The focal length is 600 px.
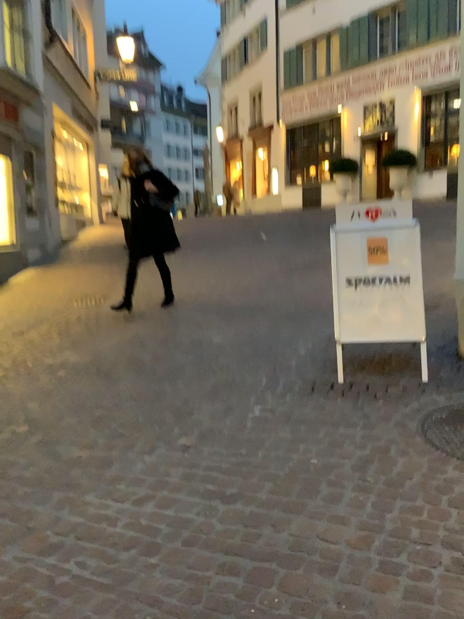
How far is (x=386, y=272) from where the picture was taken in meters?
3.66

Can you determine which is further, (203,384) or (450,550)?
(203,384)

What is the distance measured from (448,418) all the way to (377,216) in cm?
134

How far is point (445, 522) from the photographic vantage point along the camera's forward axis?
84.2 inches

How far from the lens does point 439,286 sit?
3905 mm

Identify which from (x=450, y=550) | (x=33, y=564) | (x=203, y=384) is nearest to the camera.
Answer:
(x=450, y=550)

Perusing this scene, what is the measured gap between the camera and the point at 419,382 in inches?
139

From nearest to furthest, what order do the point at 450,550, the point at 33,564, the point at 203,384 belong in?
the point at 450,550
the point at 33,564
the point at 203,384

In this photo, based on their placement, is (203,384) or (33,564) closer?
(33,564)

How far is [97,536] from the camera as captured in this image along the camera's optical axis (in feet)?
7.37

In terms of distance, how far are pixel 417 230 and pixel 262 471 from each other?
1910mm

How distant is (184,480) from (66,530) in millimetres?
531

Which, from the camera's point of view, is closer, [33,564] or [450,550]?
[450,550]

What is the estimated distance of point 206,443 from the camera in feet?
9.73

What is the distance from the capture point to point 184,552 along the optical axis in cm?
209

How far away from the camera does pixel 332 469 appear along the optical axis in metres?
2.58

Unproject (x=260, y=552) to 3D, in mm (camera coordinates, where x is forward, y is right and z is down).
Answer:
(2052, 96, 828)

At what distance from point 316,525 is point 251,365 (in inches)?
77.5

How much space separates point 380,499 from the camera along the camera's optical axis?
2.31 m

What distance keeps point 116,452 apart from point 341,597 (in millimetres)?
1467

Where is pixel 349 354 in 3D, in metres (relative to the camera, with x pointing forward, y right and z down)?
(3.90, 0.77, 0.29)

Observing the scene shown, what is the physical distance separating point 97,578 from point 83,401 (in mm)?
1775

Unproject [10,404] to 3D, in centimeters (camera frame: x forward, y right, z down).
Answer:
(375, -138, 59)
